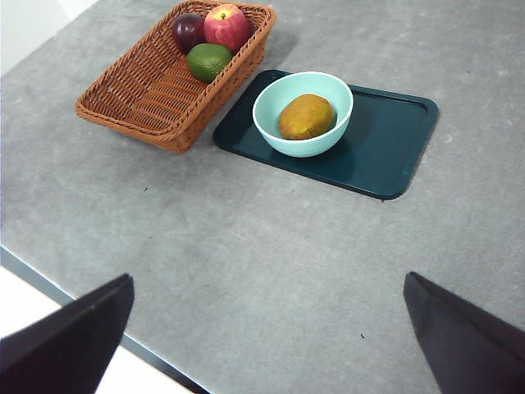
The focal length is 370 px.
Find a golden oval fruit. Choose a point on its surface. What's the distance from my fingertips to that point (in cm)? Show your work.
Where the fingertips would meet: pixel (272, 284), depth ≈ 12.3 cm
Golden oval fruit: pixel (306, 116), depth ≈ 44.0 cm
Ahead = object depth - fingertip depth = 44.0 - 12.3 = 31.7 cm
Right of the fingertips ≈ 4.3 cm
Down from the fingertips ≈ -12.4 cm
Straight-line distance = sqrt(ahead^2 + right^2 + down^2) = sqrt(31.7^2 + 4.3^2 + (-12.4)^2) = 34.3 cm
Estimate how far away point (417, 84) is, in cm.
50.5
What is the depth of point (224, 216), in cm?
44.2
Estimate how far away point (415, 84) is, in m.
0.51
